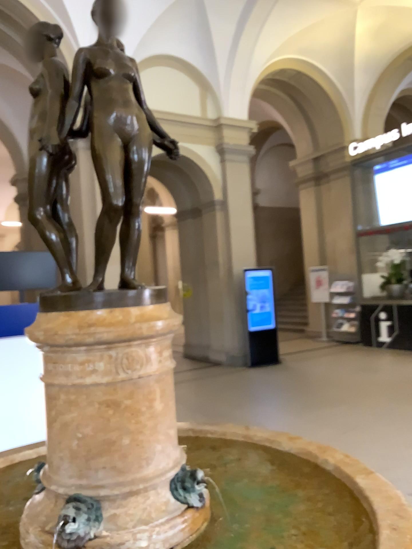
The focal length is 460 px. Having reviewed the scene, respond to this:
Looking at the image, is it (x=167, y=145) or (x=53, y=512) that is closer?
(x=53, y=512)

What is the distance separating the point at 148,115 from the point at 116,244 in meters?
0.48

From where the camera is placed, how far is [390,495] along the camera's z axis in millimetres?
1552

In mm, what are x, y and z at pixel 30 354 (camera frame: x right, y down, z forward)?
(-1753, 803, 4586)

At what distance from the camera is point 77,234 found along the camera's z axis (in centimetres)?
162

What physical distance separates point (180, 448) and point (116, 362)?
443 millimetres

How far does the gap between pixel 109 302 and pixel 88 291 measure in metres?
0.09

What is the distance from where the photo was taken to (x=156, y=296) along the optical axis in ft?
5.00

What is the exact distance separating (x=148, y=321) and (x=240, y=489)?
950 millimetres

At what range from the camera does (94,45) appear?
5.12 feet

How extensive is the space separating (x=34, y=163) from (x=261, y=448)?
1647 millimetres

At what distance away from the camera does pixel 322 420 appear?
4.78m

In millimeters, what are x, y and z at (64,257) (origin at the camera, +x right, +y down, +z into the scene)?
(-488, -53, 1584)

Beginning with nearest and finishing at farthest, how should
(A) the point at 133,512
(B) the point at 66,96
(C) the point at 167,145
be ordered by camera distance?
(A) the point at 133,512 → (B) the point at 66,96 → (C) the point at 167,145

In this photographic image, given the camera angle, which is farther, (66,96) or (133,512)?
(66,96)

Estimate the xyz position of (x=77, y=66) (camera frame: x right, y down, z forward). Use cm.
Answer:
(-43, -68, 152)

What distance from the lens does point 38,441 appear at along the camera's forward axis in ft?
8.17

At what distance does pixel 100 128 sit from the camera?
1.47m

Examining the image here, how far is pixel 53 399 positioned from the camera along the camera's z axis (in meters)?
1.48

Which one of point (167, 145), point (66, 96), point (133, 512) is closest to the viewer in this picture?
point (133, 512)

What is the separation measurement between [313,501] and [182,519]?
601mm

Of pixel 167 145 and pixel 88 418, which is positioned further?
pixel 167 145

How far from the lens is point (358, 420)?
4.73 m
